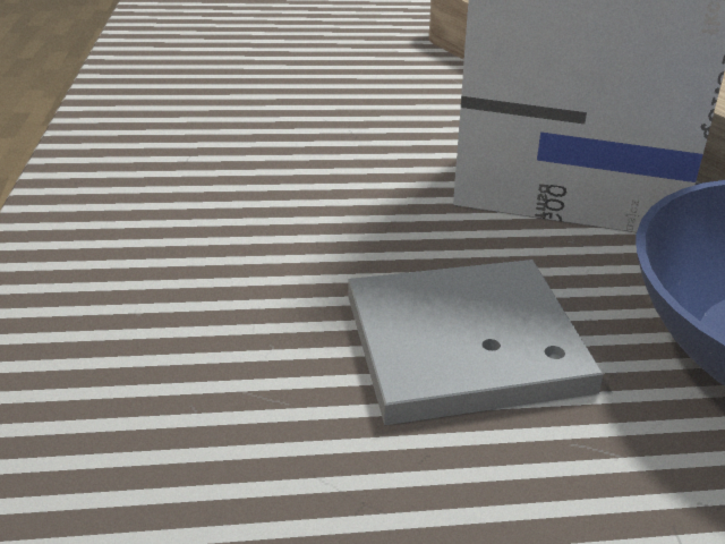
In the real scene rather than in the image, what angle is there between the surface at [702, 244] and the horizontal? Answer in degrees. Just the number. 53
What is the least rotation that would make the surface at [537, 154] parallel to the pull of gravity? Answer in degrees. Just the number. 0
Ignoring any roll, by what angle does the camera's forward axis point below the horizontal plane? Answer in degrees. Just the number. 35
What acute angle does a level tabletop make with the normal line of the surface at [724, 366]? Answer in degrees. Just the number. 27
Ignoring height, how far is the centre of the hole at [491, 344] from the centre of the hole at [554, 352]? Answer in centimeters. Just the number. 2
